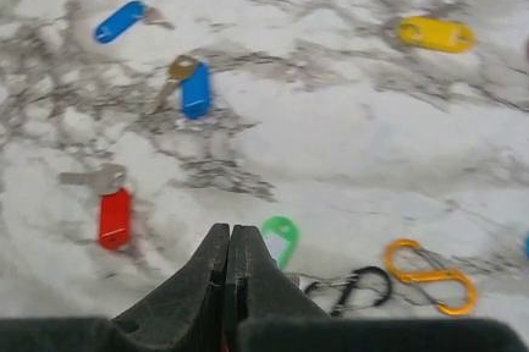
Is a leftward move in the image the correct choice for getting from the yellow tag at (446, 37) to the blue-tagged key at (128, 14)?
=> Yes.
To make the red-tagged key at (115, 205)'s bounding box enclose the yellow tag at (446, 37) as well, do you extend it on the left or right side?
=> Right.
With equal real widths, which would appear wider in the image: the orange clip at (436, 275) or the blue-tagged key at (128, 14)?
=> The orange clip.
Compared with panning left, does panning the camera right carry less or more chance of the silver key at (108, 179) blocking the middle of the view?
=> Less.
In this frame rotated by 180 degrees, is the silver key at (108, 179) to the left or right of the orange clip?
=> Right.
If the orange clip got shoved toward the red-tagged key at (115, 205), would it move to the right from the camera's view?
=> No.
